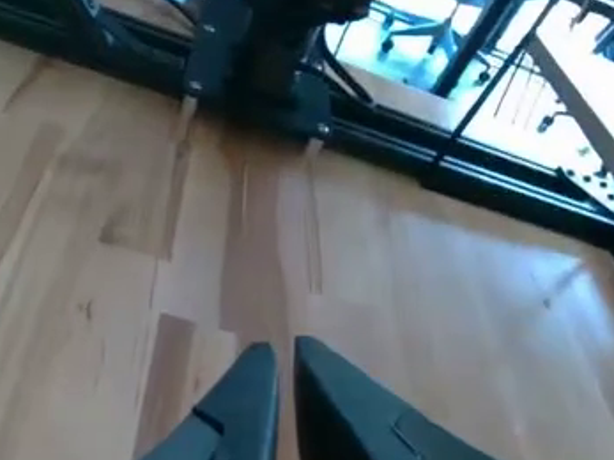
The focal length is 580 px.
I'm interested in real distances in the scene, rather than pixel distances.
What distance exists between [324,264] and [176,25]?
295 millimetres

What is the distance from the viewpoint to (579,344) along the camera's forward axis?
451mm

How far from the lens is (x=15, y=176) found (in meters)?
0.330

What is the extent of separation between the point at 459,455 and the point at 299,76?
46.7cm

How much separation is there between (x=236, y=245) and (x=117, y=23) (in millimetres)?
216

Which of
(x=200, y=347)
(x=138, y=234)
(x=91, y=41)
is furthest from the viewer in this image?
(x=91, y=41)

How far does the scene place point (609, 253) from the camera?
1.895 ft

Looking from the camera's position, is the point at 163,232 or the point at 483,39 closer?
the point at 163,232

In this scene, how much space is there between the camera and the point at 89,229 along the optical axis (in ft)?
1.069

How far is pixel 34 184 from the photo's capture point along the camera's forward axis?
0.332 metres

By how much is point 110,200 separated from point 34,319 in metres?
0.103

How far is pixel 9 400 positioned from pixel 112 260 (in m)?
0.102

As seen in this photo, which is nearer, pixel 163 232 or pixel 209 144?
pixel 163 232

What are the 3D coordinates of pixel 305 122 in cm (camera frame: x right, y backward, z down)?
(-0.3, -46.6, -8.5)

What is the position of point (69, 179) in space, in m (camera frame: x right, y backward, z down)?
(-0.149, -0.347, -0.032)

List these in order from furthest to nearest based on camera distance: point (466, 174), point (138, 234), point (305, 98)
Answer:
point (466, 174) > point (305, 98) > point (138, 234)

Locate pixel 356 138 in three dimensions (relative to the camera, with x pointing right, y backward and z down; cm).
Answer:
(4.0, -50.1, -7.7)

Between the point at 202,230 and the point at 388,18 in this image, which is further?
the point at 388,18

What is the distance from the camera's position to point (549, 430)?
0.369 meters

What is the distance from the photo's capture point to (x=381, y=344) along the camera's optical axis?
1.184ft

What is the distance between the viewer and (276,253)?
1.246 ft

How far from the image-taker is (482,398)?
0.364m

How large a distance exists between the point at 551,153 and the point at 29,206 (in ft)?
1.741
